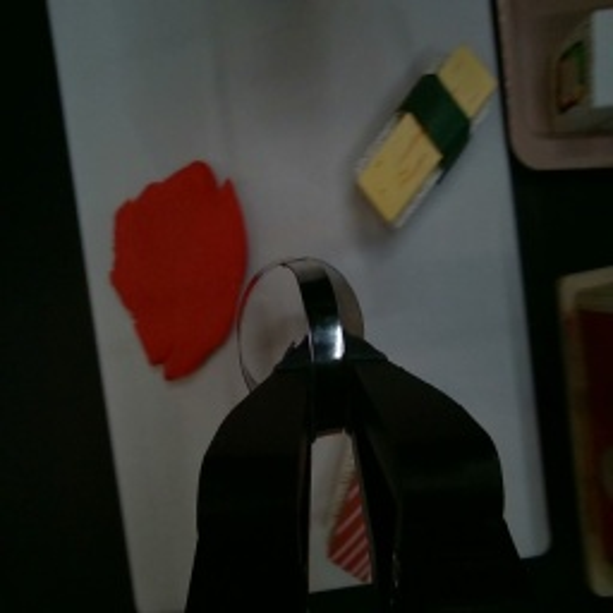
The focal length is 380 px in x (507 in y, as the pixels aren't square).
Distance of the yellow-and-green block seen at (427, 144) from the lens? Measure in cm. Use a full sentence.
The distance from the camera to the yellow-and-green block seen at (427, 144) is 20.1cm.
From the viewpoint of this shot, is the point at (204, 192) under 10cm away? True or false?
False.
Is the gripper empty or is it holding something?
The gripper is holding a shiny metal ring.
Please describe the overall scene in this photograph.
A dark gripper holds a shiny metal ring above a pale board. On the board lie a flattened piece of red dough-like material, a yellow block with a dark green band, and a red-and-white striped item partly hidden by the gripper. Parts of other containers are visible along the right side against a dark surface.
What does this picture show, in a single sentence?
The picture shows a gripper with a metal ring over a pale board on which a flat red mass and a yellow-and-green block are resting.
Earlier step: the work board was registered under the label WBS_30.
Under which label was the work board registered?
WBS_30
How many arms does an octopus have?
An octopus has eight arms.
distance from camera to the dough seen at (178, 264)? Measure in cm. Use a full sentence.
From where the picture was taken, the dough seen at (178, 264) is about 23.8cm away.
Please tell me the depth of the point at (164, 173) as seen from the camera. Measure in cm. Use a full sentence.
The point at (164, 173) has a depth from the camera of 24.8cm.
